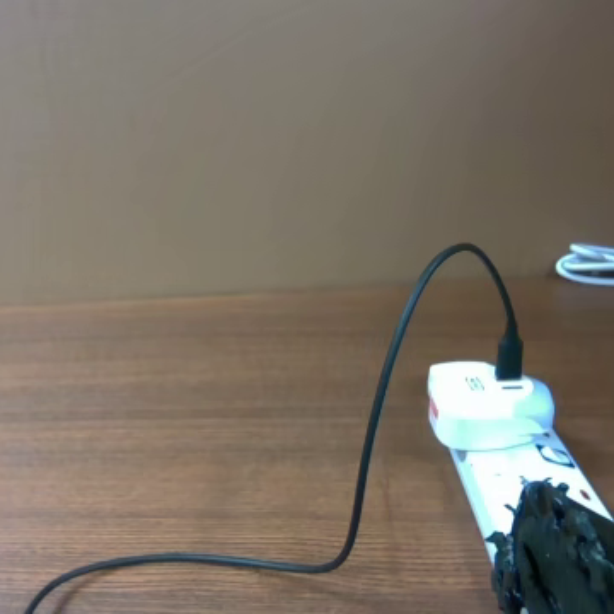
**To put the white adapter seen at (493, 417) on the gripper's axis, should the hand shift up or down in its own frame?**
For pointing at the white adapter seen at (493, 417), the required vertical shift in the gripper frame is down.

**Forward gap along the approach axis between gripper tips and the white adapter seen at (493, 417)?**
The fingertips would draw even with the white adapter seen at (493, 417) after a forward move of 7.8 inches.

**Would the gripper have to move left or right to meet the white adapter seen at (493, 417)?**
To center on the white adapter seen at (493, 417), the arm must translate right.

